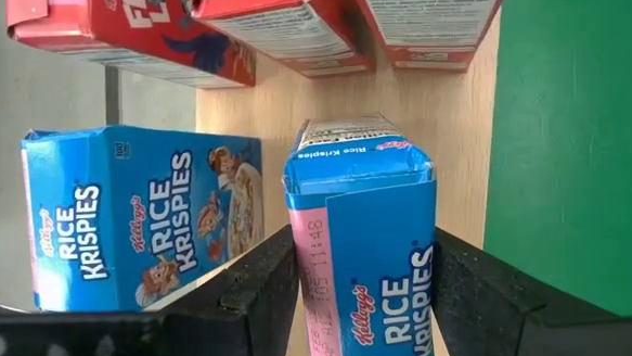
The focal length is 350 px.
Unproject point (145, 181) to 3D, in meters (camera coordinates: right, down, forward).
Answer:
(-0.069, 0.002, 0.145)

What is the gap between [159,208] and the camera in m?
0.15

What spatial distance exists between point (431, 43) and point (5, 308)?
2.43 meters

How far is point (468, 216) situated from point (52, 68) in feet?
6.42

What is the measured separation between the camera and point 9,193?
177.2 cm

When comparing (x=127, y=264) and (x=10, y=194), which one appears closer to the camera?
(x=127, y=264)

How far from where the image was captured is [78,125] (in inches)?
62.31

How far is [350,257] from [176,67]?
0.14m

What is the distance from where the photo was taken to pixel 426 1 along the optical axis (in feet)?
0.33

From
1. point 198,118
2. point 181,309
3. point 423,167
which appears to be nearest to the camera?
point 181,309

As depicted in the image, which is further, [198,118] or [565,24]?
[565,24]

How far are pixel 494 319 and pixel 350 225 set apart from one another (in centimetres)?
3.5

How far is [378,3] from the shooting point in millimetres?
106

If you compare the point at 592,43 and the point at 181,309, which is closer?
the point at 181,309

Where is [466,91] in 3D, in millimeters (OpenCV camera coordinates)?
(86, -49, 197)

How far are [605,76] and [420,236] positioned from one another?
323 millimetres

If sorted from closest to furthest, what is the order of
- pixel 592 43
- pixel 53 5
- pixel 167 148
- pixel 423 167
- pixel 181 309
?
pixel 181 309 → pixel 423 167 → pixel 53 5 → pixel 167 148 → pixel 592 43

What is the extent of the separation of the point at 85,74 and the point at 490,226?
1.75 metres

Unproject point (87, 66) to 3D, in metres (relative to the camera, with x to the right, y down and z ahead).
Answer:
(-0.985, -0.479, 1.539)

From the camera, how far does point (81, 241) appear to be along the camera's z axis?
128 mm

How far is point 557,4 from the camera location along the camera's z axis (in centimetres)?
29.9

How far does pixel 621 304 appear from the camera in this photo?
0.30 metres

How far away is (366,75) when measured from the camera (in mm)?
214
